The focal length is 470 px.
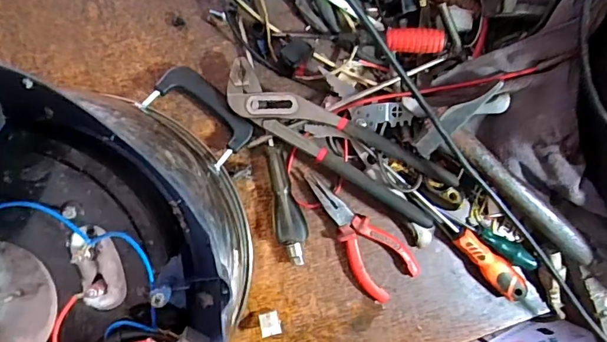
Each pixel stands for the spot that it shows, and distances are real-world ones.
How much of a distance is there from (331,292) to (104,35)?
341 mm

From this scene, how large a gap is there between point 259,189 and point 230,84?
10.7cm

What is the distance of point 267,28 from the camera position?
0.47m

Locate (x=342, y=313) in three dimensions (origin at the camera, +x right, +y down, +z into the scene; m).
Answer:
(0.040, 0.146, 0.482)

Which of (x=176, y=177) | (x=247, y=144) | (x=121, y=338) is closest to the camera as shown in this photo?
(x=121, y=338)

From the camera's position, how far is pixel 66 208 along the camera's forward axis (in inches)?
11.36

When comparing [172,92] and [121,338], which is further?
[172,92]

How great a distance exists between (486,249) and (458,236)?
0.03 meters

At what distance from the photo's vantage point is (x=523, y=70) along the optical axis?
434 mm

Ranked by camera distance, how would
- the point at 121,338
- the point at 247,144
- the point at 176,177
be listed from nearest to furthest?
the point at 121,338 < the point at 176,177 < the point at 247,144

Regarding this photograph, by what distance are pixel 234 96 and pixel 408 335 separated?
0.30 m

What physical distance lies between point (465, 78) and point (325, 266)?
231mm

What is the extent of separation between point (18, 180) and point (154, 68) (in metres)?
0.21

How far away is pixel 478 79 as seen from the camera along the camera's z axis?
450mm

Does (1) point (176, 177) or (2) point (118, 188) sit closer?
(2) point (118, 188)

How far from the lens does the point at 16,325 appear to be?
0.30 m

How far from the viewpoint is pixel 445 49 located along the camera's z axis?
46.2 cm

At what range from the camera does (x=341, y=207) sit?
0.47m

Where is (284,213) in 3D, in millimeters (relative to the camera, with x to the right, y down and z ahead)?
(-19, 41, 462)

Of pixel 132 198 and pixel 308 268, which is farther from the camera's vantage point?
pixel 308 268

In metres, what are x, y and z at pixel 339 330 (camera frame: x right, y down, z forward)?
(0.037, 0.163, 0.481)

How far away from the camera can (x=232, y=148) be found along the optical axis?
45.6 cm

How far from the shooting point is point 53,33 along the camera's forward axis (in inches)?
18.05
